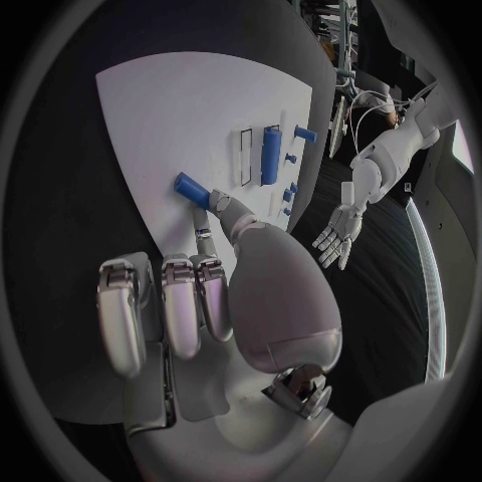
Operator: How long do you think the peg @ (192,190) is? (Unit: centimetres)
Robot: 3.9
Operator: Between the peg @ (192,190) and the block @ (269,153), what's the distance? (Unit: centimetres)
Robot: 10.9
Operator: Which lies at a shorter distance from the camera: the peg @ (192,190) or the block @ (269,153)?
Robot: peg
